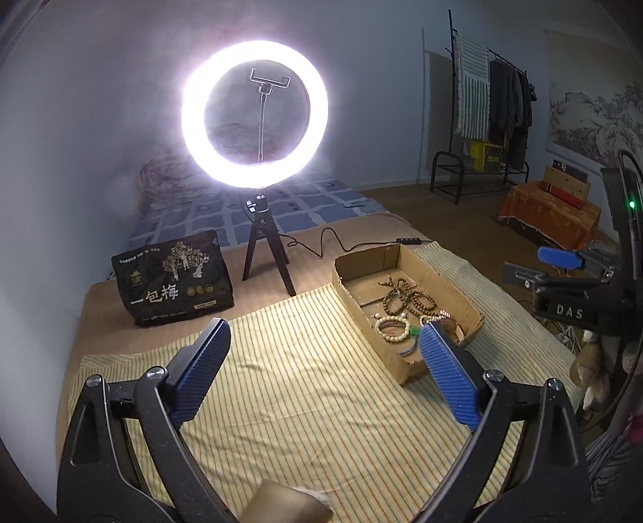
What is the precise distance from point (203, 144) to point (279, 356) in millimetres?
349

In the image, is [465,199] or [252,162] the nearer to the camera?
[252,162]

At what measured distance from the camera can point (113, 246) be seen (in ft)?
2.147

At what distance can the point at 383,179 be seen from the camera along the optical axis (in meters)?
2.047

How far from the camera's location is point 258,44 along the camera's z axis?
0.884 feet

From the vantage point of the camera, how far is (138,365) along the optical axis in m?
0.314

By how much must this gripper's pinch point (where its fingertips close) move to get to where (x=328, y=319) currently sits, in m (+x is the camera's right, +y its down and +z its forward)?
(0.011, 0.080, 0.296)

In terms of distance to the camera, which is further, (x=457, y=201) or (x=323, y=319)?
(x=457, y=201)

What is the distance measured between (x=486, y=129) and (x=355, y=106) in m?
1.213

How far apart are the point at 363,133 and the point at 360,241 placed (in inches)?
57.50

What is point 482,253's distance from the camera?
3.820 feet

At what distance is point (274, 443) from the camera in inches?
9.49

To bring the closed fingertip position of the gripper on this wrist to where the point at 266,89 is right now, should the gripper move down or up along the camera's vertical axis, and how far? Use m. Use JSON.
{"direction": "up", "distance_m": 0.296}

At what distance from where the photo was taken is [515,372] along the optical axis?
0.282 metres

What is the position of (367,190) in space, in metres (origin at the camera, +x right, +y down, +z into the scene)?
(0.386, -0.537, 2.026)

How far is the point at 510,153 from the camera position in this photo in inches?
70.57

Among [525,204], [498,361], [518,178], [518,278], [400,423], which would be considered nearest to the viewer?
[518,278]

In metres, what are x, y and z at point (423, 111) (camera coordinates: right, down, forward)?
(0.907, -1.274, 1.814)

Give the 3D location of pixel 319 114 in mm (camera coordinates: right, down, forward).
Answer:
(-5, -254, 400)

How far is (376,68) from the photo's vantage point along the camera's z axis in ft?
4.914

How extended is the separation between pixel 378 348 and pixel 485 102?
2273mm

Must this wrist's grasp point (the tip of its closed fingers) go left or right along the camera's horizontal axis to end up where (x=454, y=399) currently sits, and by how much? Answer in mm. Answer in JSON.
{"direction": "right", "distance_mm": 51}

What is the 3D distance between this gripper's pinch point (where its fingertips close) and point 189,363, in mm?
73

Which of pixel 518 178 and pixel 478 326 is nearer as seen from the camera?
pixel 478 326

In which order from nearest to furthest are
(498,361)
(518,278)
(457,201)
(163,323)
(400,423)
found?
1. (518,278)
2. (400,423)
3. (498,361)
4. (163,323)
5. (457,201)

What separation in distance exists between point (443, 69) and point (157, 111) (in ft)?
7.725

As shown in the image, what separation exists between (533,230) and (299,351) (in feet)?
5.631
